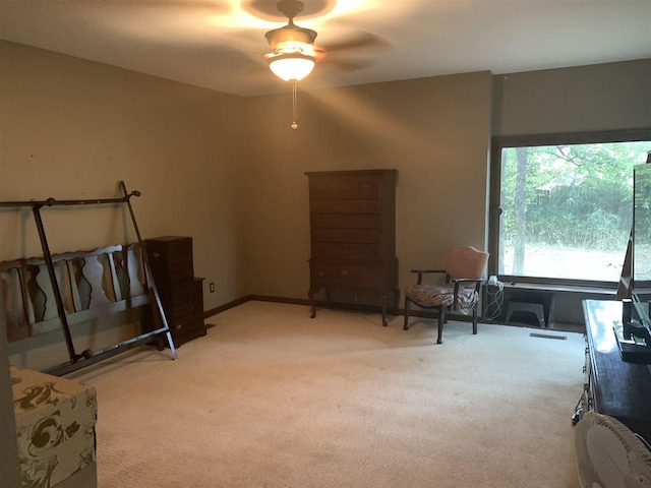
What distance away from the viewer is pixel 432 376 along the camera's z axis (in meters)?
3.31

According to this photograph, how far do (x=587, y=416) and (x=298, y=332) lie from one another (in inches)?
132

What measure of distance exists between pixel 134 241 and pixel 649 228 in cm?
368

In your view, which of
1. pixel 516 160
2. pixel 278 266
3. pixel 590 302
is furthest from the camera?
pixel 278 266

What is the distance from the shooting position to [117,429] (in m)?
2.68

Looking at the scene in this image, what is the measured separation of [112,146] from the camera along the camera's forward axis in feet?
12.6

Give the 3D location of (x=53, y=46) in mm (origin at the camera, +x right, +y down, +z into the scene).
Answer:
(-1892, -1376, 3252)

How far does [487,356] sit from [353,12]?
2.67 metres

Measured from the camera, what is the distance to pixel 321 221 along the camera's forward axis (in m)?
4.65

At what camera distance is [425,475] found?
7.29 feet

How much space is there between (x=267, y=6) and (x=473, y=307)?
9.68 ft

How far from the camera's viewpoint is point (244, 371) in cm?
346

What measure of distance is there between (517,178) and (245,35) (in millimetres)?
2877

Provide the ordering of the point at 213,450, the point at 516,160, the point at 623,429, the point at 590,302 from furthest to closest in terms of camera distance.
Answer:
the point at 516,160 → the point at 590,302 → the point at 213,450 → the point at 623,429

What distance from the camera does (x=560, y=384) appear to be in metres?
3.14

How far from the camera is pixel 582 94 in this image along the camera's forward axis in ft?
13.6

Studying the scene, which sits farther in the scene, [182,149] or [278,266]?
[278,266]

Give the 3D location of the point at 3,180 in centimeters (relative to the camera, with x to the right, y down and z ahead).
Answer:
(-214, -42, 311)

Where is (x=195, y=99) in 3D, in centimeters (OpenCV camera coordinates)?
(-128, -143, 462)

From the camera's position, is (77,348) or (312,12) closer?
(312,12)

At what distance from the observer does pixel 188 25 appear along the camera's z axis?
2.86 metres

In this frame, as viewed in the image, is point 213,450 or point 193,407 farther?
point 193,407

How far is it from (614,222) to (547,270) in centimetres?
71
